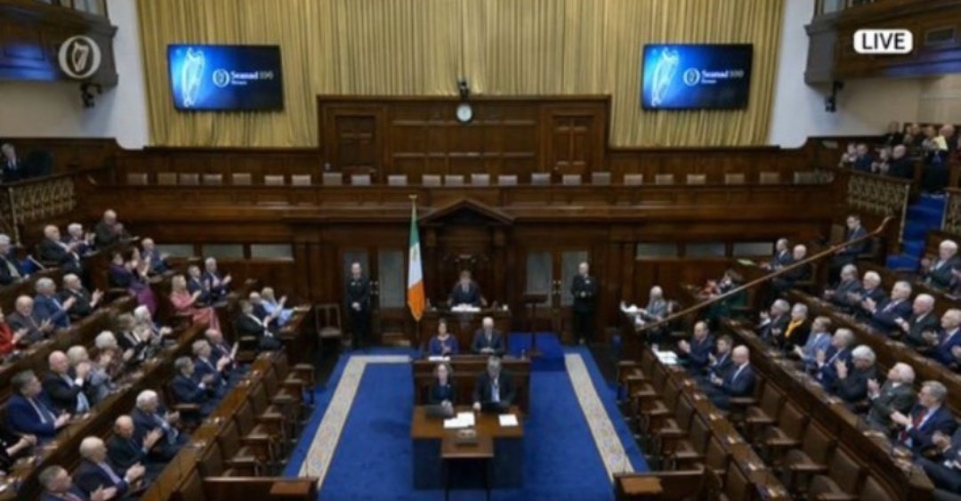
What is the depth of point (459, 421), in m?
7.72
